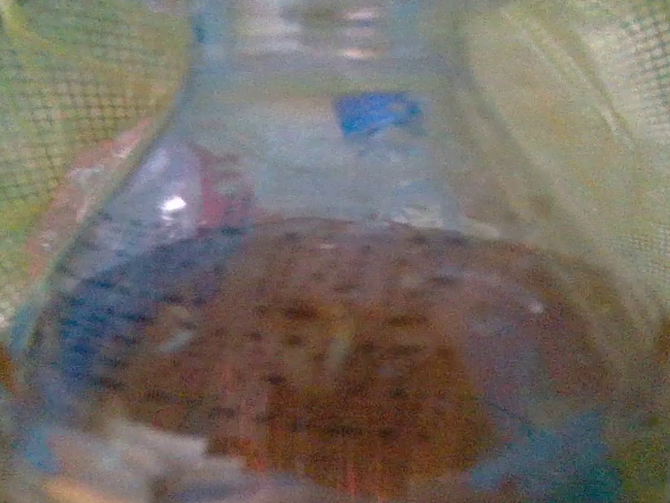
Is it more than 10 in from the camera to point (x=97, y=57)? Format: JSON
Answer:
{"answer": false}
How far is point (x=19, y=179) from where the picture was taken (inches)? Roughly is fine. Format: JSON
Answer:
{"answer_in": 4}
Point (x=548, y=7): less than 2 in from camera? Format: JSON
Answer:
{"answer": false}
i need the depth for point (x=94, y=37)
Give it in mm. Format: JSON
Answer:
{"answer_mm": 108}
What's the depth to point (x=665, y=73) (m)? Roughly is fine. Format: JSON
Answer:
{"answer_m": 0.13}
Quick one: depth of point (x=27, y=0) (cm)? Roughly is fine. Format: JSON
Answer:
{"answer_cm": 10}
